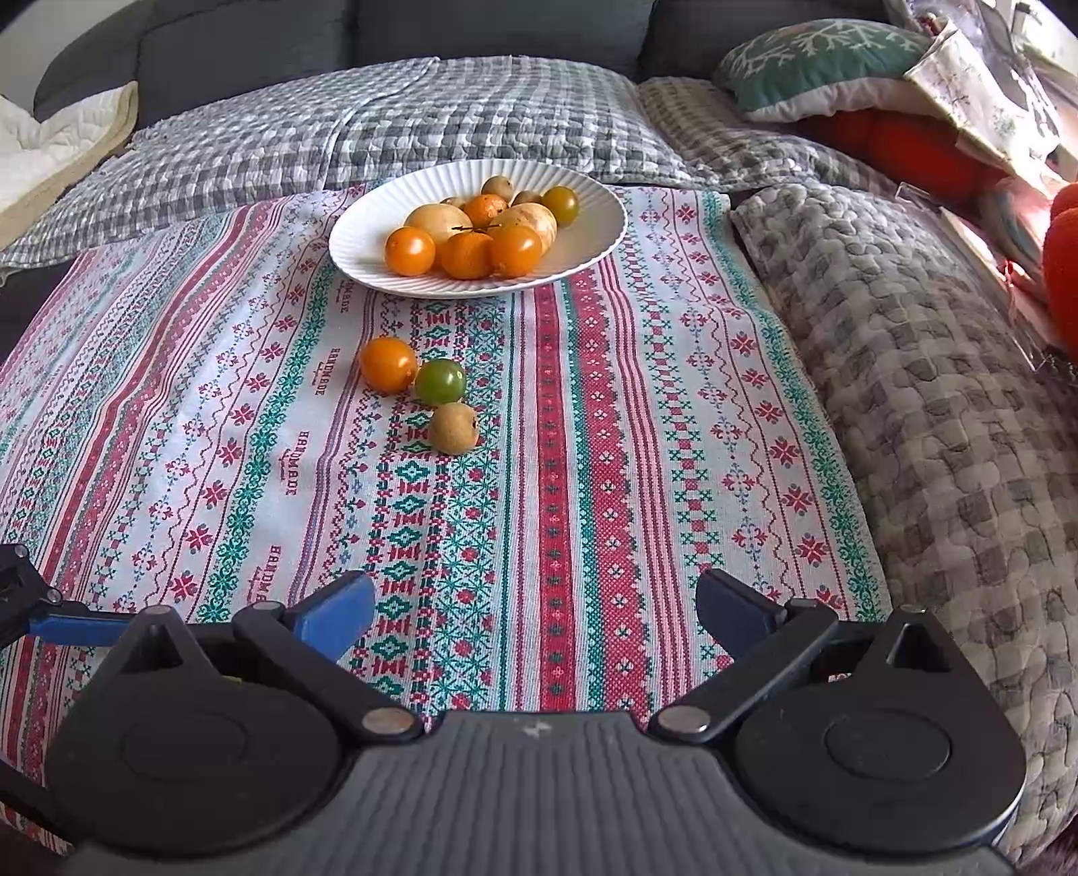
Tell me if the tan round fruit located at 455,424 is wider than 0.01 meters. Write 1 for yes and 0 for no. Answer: 1
